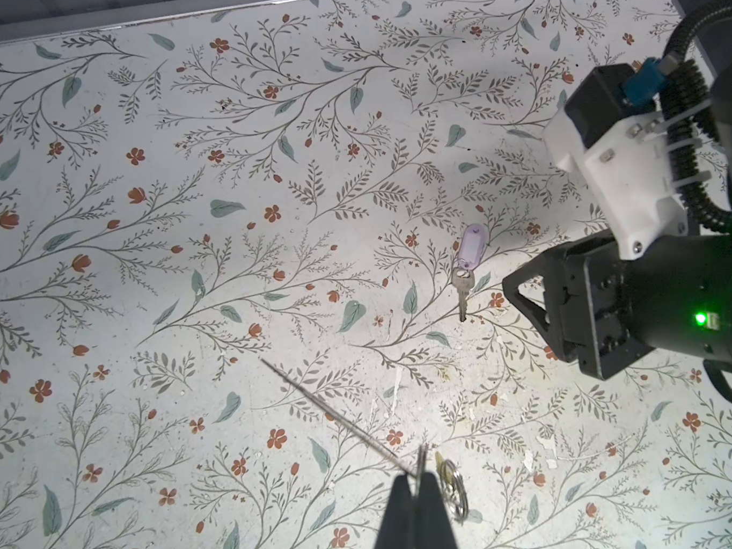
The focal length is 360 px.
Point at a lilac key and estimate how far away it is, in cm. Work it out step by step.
Location: (474, 238)
Edges: (464, 268), (480, 224)
Span in pixels = √((480 - 464)² + (268 - 224)²) = 47 px
Physical span ≈ 5.0 cm
Depth = focal length × physical span / span in pixels = 360 × 5.0 / 47 = 38.3 cm
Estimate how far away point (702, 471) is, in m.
0.37
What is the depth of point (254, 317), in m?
0.34
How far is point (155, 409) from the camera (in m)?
0.31
